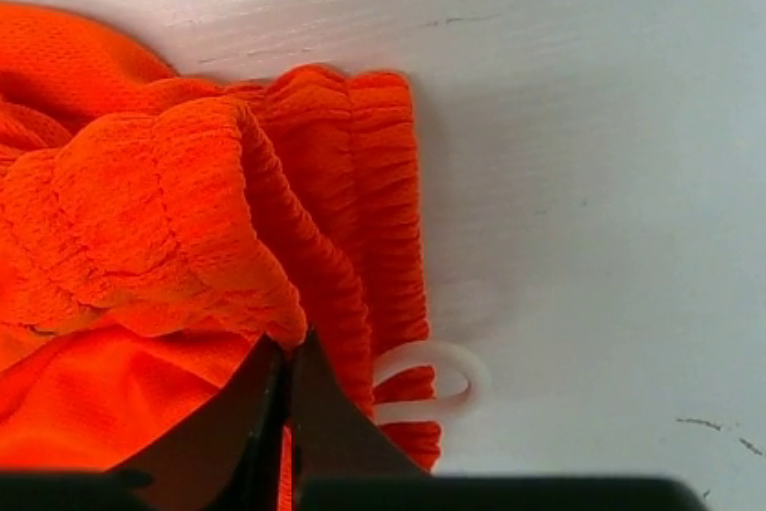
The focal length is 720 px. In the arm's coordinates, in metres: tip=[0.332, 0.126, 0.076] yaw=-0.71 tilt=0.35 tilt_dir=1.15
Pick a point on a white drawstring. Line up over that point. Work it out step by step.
White drawstring: at (418, 411)
Spot straight below the gripper: (301, 299)
Gap right in the image ≈ 0.030 m
Gap up in the image ≈ -0.051 m
Image right, in the arm's axes = (cos(yaw), sin(yaw)) = (cos(-0.71), sin(-0.71)) = (0.758, -0.652)
Image up, in the arm's axes = (-sin(yaw), cos(yaw)) = (0.652, 0.758)
Move = gap right × image right + gap up × image up = 0.030 × (0.758, -0.652) + (-0.051) × (0.652, 0.758) = (-0.011, -0.058) m
New position = tip + move = (0.332, 0.126) + (-0.011, -0.058) = (0.321, 0.068) m
Distance to move = √((-0.011)² + (-0.058)²) = 0.059 m
Lined up to begin with (within 0.02 m)? 0.059 ≥ 0.02, so no
